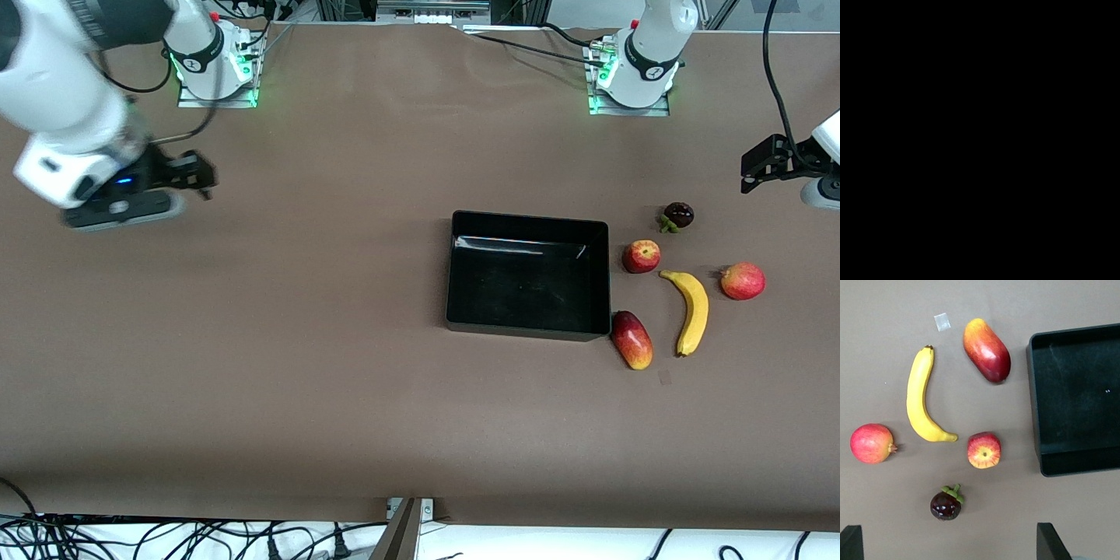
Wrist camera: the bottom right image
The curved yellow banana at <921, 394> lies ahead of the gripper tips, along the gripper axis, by 40 cm.
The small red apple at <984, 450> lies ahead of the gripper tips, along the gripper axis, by 37 cm.
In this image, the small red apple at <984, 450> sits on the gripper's right.
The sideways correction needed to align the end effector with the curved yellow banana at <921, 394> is 8 cm left.
